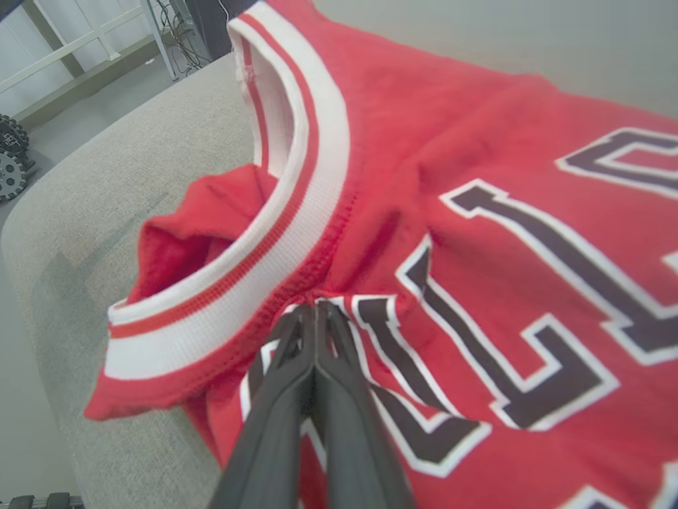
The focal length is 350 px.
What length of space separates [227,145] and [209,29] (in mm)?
1480

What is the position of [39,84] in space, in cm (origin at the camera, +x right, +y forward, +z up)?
(-166.1, 182.6, 95.2)

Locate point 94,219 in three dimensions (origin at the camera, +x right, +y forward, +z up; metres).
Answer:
(-0.199, 0.269, 0.029)

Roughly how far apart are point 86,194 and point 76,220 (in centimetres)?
3.3

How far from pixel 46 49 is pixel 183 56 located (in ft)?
2.965

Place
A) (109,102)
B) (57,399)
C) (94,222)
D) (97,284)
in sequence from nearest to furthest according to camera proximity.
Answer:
(57,399), (97,284), (94,222), (109,102)

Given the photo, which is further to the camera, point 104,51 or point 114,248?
point 104,51

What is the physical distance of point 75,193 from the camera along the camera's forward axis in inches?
12.42

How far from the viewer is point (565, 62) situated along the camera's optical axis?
0.238m

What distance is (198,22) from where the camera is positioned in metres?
1.397

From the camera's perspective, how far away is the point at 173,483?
123mm

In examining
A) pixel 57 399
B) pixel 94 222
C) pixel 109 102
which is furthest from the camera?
pixel 109 102

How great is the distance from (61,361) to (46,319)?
0.167 feet

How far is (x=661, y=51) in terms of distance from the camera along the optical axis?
0.729ft

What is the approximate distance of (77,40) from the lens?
187.3 centimetres

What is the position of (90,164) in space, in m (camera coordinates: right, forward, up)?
(-0.259, 0.346, 0.095)

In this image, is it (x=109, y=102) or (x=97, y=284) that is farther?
(x=109, y=102)

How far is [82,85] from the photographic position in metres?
1.876

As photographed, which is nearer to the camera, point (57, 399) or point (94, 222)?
point (57, 399)

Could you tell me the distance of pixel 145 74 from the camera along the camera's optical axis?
6.269 ft

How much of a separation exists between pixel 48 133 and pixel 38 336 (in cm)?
209.3

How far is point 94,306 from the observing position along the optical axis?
0.203 m

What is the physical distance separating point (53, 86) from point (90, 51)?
291mm
